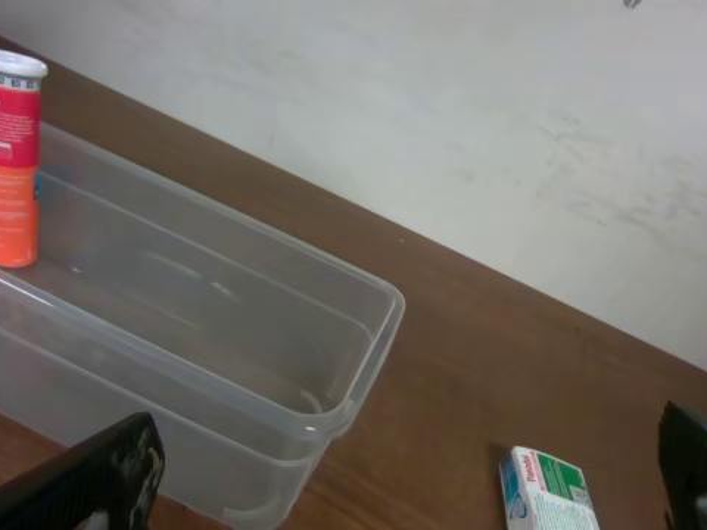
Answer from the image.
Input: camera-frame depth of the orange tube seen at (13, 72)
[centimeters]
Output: 27.1 centimeters.
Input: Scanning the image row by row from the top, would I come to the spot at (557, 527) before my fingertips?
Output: No.
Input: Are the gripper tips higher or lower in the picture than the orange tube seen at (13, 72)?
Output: Lower.
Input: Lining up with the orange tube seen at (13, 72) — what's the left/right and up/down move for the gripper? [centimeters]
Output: 21.7 centimeters to the left; 5.8 centimeters up.
